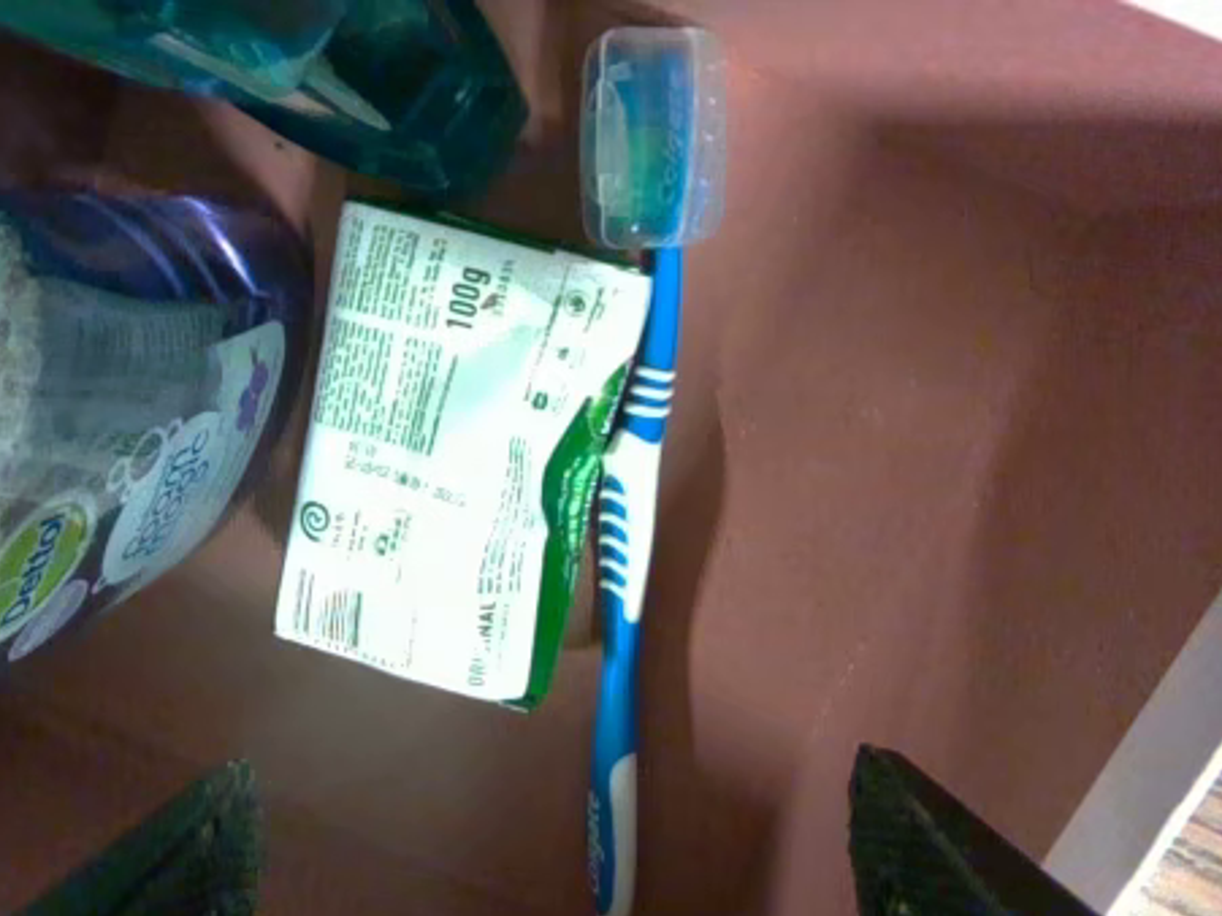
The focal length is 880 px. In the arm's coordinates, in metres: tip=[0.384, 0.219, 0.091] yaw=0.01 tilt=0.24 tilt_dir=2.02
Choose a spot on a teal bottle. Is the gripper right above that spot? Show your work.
Teal bottle: pixel (426, 120)
Spot straight below the gripper: (566, 586)
Offset right in the image ≈ -0.021 m
Offset up in the image ≈ 0.081 m
Image right, in the arm's axes = (cos(yaw), sin(yaw)) = (cos(0.01), sin(0.01)) = (1.000, 0.010)
Image up, in the arm's axes = (-sin(yaw), cos(yaw)) = (-0.010, 1.000)
Move = offset right × image right + offset up × image up = -0.021 × (1.000, 0.010) + 0.081 × (-0.010, 1.000) = (-0.022, 0.081) m
Target = tip + move = (0.384, 0.219) + (-0.022, 0.081) = (0.362, 0.300) m
Distance to move = √((-0.022)² + 0.081²) = 0.084 m
Lined up (within 0.02 m)? 0.084 ≥ 0.02, so no
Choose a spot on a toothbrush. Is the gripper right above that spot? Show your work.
Toothbrush: pixel (635, 448)
Spot straight below the gripper: (566, 586)
Offset right in the image ≈ 0.012 m
Offset up in the image ≈ 0.027 m
Image right, in the arm's axes = (cos(yaw), sin(yaw)) = (cos(0.01), sin(0.01)) = (1.000, 0.010)
Image up, in the arm's axes = (-sin(yaw), cos(yaw)) = (-0.010, 1.000)
Move = offset right × image right + offset up × image up = 0.012 × (1.000, 0.010) + 0.027 × (-0.010, 1.000) = (0.012, 0.027) m
Target = tip + move = (0.384, 0.219) + (0.012, 0.027) = (0.396, 0.246) m
Distance to move = √(0.012² + 0.027²) = 0.030 m
Lined up (within 0.02 m)? 0.030 ≥ 0.02, so no
